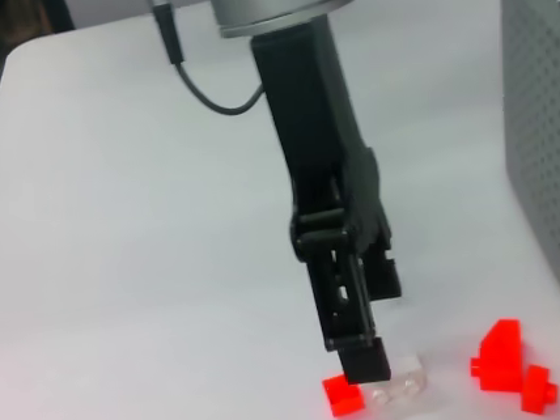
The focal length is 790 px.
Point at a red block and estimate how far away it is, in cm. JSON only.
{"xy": [499, 368], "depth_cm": 36.9}
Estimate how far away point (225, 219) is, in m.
0.505
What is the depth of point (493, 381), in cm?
37.1
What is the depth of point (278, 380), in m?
0.402
